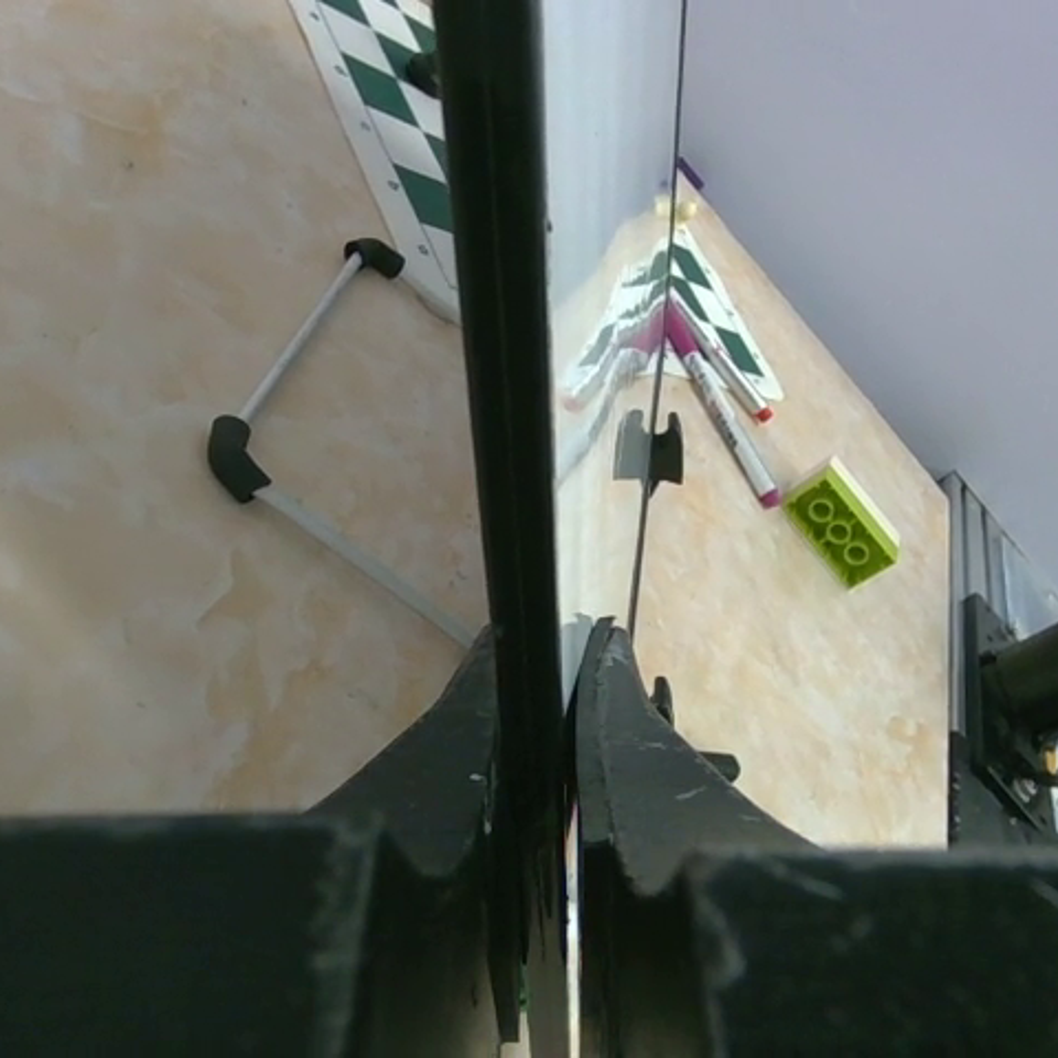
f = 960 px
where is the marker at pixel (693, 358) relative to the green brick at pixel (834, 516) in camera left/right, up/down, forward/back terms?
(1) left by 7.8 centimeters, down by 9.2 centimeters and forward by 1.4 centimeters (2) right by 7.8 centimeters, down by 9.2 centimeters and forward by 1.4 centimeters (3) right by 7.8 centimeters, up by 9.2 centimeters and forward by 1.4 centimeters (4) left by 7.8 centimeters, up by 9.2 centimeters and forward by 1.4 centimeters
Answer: 4
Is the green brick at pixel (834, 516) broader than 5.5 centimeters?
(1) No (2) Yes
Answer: 1
